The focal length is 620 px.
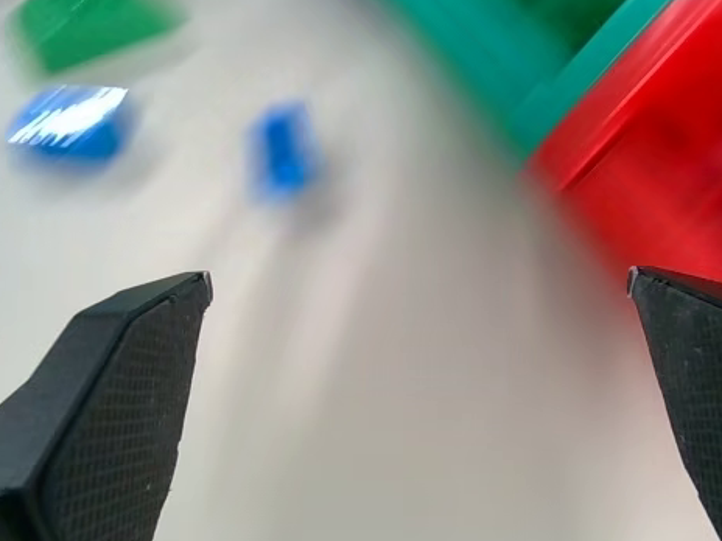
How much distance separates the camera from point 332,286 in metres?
0.19

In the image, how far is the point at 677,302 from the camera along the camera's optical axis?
0.282 feet

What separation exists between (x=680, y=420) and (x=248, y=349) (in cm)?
11.8

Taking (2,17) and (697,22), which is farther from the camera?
(2,17)

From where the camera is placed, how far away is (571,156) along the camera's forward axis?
0.536 feet

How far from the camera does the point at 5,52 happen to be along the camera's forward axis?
0.840 feet

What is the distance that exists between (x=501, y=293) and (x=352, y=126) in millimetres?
86

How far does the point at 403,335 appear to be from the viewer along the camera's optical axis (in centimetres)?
17.6

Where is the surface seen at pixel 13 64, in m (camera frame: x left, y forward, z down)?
(0.140, 0.251, -0.084)

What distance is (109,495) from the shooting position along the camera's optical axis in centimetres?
6.9

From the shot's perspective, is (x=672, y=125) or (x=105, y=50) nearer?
(x=672, y=125)

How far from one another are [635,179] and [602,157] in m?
0.01

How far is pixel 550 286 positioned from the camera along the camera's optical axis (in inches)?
7.14

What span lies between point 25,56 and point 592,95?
22.4 centimetres

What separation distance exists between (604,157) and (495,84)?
4.5 cm

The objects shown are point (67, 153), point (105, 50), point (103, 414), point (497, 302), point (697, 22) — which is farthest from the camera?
point (105, 50)

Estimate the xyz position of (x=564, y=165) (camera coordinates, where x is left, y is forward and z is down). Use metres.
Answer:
(-0.056, 0.165, -0.029)

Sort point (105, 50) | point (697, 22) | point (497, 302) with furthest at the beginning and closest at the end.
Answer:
point (105, 50) > point (497, 302) > point (697, 22)

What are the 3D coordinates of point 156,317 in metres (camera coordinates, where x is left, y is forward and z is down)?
(0.027, 0.082, 0.006)

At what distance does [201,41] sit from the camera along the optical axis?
0.26 metres

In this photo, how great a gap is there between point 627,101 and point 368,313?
3.59 inches

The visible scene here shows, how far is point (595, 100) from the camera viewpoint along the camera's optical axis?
0.16 meters

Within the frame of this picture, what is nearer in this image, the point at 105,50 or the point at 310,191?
the point at 310,191
